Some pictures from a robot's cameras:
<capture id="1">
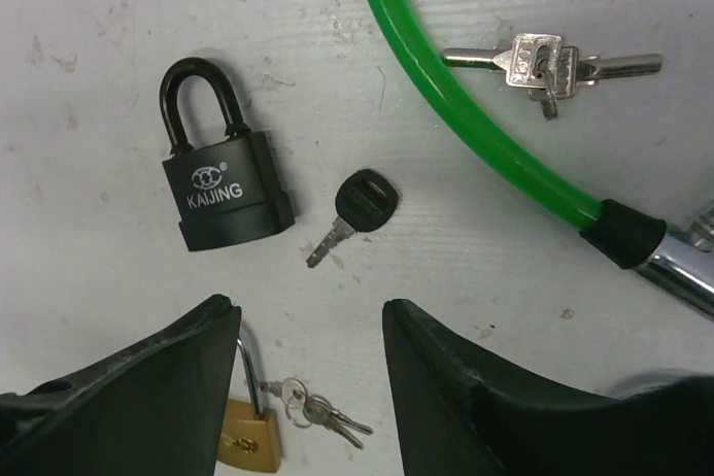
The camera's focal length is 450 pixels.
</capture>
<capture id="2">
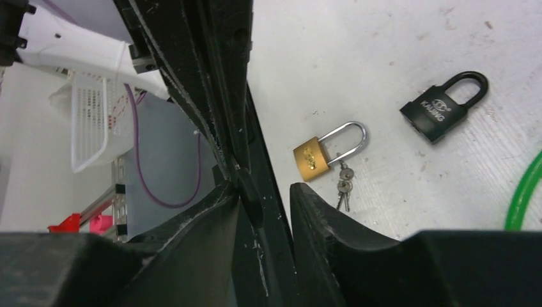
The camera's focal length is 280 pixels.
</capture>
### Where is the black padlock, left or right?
Right

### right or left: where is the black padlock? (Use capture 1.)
Left

